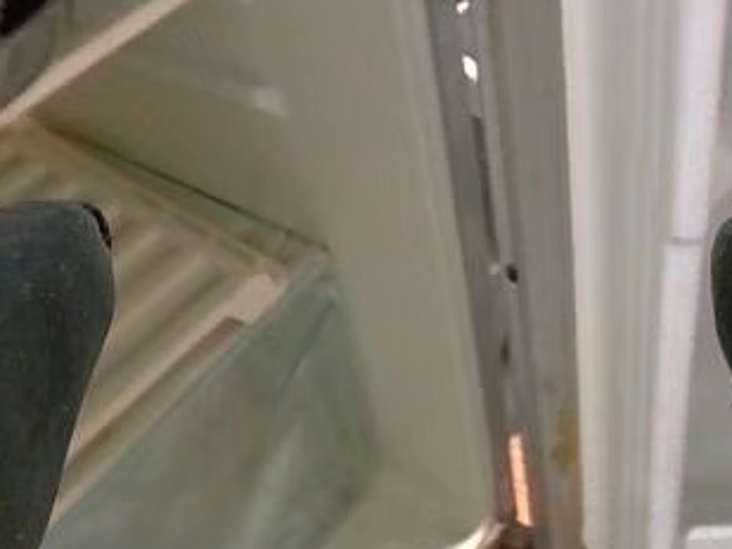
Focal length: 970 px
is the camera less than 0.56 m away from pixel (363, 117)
yes
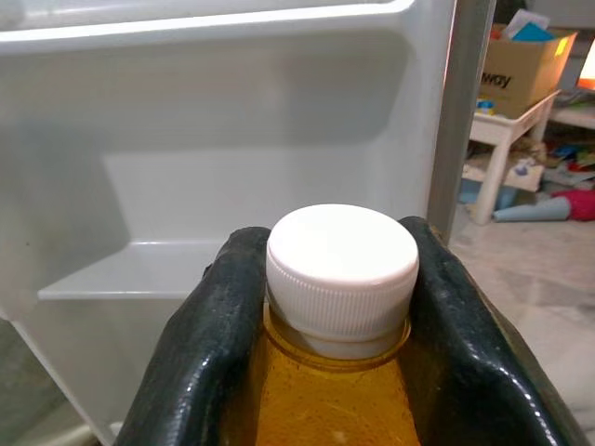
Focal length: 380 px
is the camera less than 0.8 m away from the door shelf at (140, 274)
yes
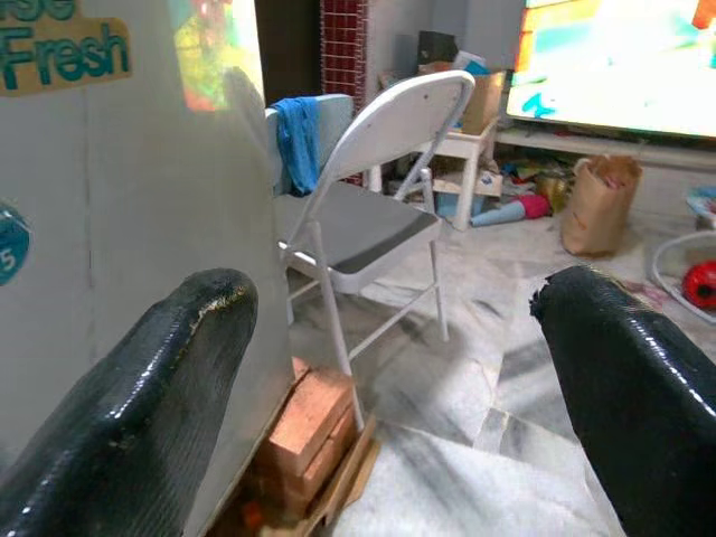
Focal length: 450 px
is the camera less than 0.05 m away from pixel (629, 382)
no
